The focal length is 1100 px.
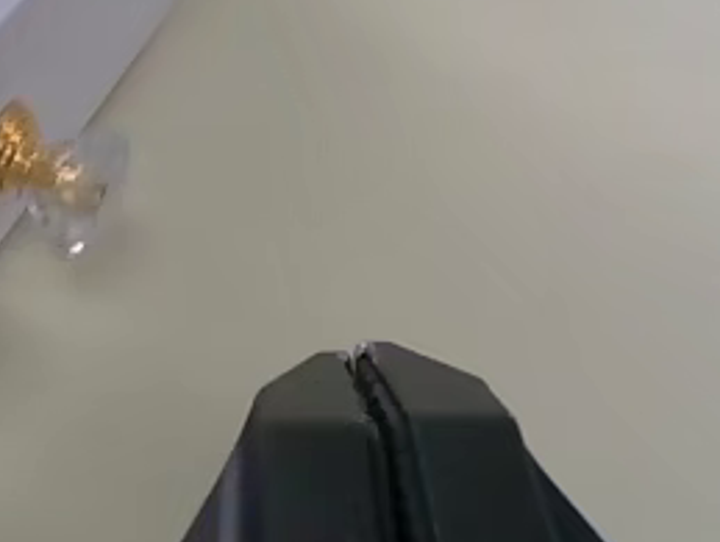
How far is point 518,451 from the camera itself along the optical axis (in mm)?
75

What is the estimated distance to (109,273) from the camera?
16.0 cm

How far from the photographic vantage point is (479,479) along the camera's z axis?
0.071 metres

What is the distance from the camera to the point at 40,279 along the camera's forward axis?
15.6 cm

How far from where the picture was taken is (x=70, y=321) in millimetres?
153

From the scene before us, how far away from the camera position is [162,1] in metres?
0.185
